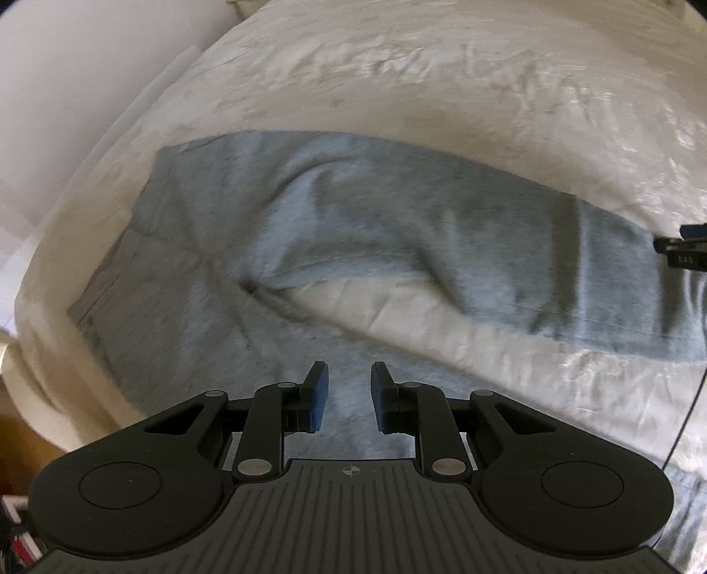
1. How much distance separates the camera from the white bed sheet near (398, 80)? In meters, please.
0.413 meters
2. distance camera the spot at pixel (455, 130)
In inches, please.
14.2 inches
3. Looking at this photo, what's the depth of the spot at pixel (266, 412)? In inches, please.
3.3 inches
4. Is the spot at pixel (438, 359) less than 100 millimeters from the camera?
no
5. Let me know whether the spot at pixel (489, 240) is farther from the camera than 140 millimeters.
yes
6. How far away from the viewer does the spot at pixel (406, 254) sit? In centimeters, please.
31.4 centimeters
